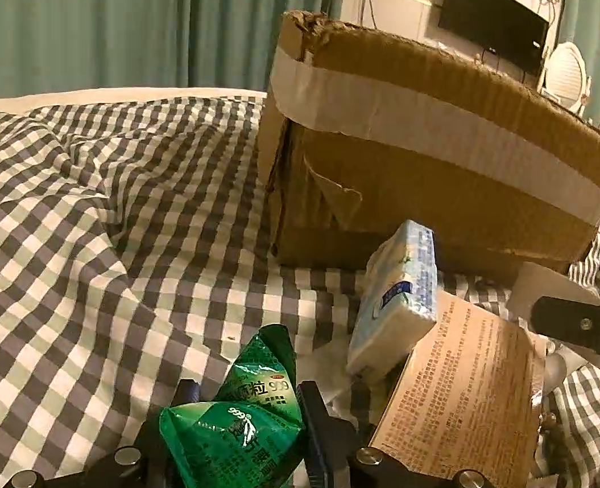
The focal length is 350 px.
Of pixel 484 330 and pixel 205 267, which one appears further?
pixel 205 267

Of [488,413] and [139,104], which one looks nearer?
[488,413]

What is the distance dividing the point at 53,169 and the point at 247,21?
2.006 meters

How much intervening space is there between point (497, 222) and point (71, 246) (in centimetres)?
24.8

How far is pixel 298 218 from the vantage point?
0.617ft

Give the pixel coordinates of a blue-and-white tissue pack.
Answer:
(402, 299)

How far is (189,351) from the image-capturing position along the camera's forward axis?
137 millimetres

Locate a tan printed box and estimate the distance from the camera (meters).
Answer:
(464, 402), 0.123 meters

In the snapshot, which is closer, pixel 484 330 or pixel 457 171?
pixel 484 330

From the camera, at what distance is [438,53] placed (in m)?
0.136

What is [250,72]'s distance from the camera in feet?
6.409

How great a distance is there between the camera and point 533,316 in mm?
145

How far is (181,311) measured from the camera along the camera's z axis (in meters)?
0.169

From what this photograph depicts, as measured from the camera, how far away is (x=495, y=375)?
133mm

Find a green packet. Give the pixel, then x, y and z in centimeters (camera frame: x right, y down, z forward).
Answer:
(243,453), at (-1.3, 5.3, 7.6)

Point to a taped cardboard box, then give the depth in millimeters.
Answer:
[442, 163], 169 millimeters

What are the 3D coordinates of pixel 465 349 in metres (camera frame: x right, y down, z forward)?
(0.078, 0.045, 0.143)

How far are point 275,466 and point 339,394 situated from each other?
76 millimetres

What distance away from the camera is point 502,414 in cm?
11.8

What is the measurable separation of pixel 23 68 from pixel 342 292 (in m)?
1.079

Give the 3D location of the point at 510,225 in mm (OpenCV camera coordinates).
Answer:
(138, -18, 199)
